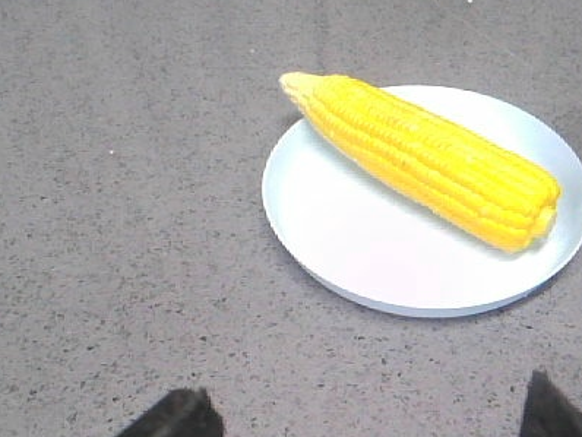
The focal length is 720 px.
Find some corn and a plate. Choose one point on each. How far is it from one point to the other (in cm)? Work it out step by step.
Corn: pixel (475, 183), depth ~ 36.4 cm
Plate: pixel (375, 246), depth ~ 38.8 cm
Offset in the image plane ~ 6.0 cm
Depth offset = 38.8 - 36.4 = 2.4 cm
Straight-line distance = sqrt(offset in the image plane**2 + depth offset**2) = sqrt(6.0**2 + 2.4**2) = 6.5 cm
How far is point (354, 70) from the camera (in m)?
0.503
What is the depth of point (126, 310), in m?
0.361
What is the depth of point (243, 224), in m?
0.402
